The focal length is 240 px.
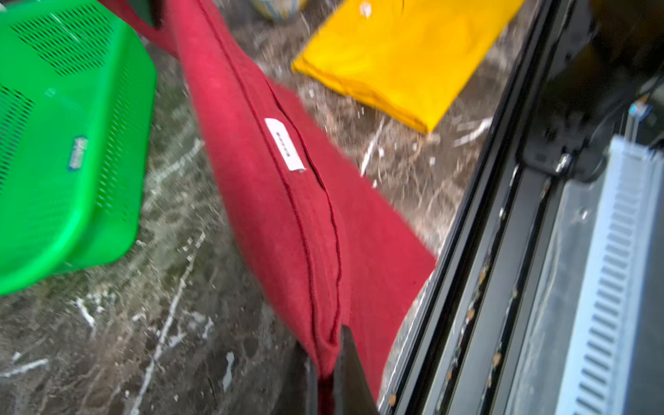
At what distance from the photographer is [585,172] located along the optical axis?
0.819 ft

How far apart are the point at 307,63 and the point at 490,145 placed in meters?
0.262

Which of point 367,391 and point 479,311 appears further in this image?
point 479,311

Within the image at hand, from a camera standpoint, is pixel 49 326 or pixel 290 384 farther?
pixel 49 326

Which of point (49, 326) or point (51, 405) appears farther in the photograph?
point (49, 326)

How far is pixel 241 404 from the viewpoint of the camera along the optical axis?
0.734 feet

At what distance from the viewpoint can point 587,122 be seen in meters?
0.258

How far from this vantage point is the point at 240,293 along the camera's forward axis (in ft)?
0.840

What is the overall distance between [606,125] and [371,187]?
0.831ft

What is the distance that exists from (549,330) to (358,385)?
0.823 ft

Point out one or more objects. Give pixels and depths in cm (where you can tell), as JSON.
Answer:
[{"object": "red cloth", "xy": [286, 216]}, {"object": "green basket", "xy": [66, 162], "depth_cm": 33.4}]

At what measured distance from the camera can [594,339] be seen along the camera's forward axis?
8.43 inches

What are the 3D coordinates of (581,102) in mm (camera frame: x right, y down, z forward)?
(272, -108, 262)

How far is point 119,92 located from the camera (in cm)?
27.4

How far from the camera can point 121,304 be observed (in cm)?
26.4

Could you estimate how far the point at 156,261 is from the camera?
276mm

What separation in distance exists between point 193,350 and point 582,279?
0.386m

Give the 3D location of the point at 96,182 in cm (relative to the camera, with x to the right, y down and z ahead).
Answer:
(-22.0, -2.2, 21.4)
